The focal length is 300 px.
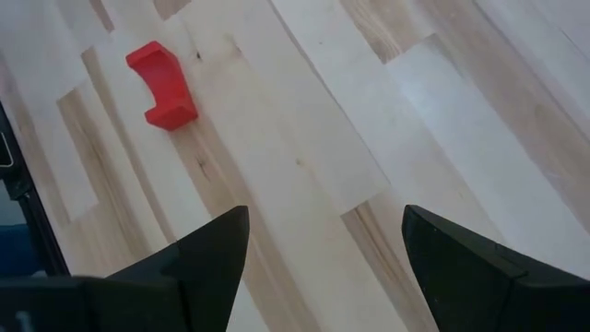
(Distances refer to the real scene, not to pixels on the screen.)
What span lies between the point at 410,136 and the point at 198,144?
0.551 feet

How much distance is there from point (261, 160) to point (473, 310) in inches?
7.34

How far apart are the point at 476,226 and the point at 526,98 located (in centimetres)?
9.5

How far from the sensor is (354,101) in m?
0.226

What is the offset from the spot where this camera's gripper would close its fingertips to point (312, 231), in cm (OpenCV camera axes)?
(0.0, 2.8, 11.3)

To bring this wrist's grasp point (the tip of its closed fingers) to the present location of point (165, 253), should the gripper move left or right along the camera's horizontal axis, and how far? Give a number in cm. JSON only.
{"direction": "left", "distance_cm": 4.2}

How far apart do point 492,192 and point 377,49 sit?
13.1cm

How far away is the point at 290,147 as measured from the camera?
0.763 ft

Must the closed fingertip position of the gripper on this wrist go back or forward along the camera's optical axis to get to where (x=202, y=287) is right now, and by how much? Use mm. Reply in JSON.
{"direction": "back", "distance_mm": 41}

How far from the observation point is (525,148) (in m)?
0.200

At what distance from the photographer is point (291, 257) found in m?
0.224

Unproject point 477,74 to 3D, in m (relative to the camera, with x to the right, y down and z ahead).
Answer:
(0.127, -0.067, 0.210)

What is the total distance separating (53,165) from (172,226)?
0.140m

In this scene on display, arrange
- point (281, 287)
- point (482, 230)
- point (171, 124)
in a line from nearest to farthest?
point (482, 230) → point (281, 287) → point (171, 124)

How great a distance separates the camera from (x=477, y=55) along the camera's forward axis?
211 millimetres

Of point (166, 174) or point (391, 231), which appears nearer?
point (391, 231)

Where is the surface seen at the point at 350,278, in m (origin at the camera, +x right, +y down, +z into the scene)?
(0.037, 0.078, 0.214)

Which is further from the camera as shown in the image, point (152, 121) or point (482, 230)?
point (152, 121)

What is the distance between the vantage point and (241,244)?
0.095 m

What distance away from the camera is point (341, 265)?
0.709 ft

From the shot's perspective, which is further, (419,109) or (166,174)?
(166,174)

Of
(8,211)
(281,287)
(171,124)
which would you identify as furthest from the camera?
(8,211)

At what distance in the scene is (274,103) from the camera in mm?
239

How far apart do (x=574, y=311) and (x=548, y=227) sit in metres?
0.190

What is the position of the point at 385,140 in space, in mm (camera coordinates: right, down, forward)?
(64, -21, 219)

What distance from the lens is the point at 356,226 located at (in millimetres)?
217

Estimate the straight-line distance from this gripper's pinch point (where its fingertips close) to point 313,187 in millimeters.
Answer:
117
